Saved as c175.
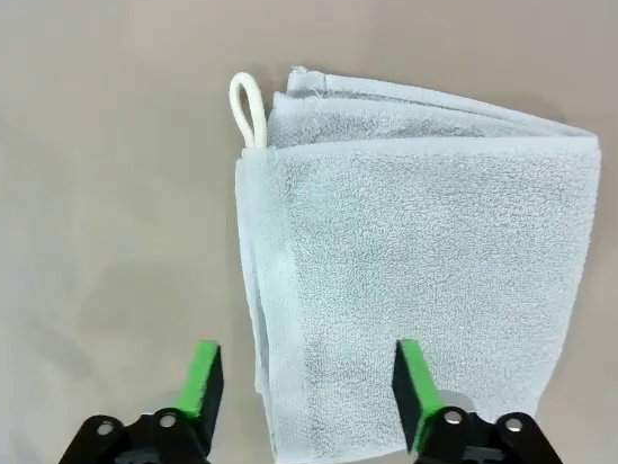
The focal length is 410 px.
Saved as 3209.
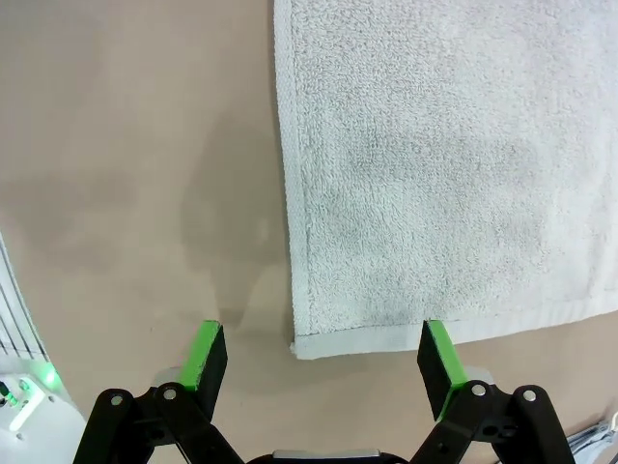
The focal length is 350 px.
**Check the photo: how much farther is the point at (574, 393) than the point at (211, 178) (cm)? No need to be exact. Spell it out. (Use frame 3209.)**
six centimetres

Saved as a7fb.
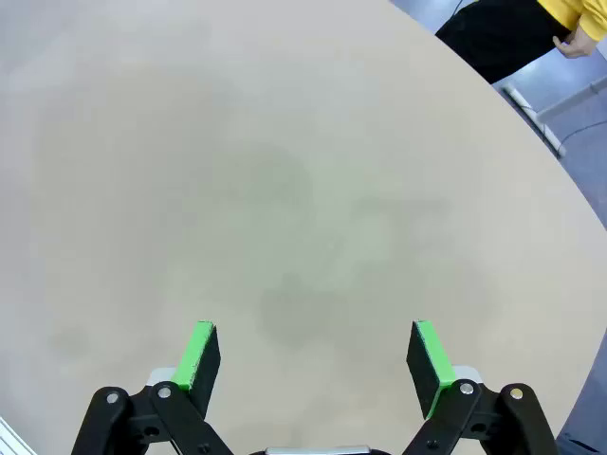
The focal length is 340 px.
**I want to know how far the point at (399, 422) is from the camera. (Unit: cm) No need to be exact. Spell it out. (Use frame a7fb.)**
twenty-six centimetres

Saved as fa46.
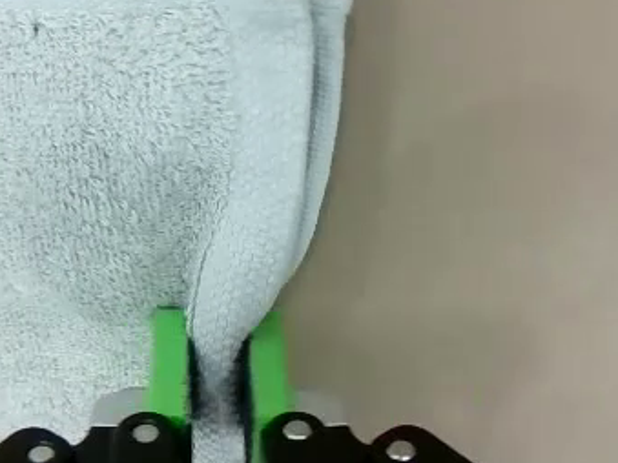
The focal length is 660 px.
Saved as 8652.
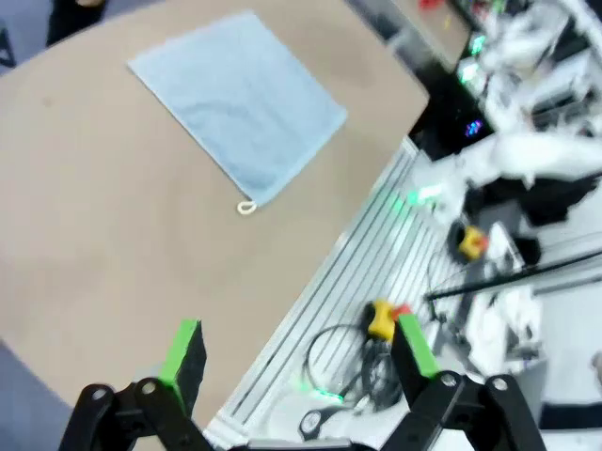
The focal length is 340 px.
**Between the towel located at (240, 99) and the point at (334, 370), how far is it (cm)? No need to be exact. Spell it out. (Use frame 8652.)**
fifty-eight centimetres

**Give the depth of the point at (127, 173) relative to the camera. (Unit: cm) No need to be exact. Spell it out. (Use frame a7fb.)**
twenty-five centimetres

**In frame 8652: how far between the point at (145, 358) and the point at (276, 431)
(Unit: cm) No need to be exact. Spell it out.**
thirty centimetres

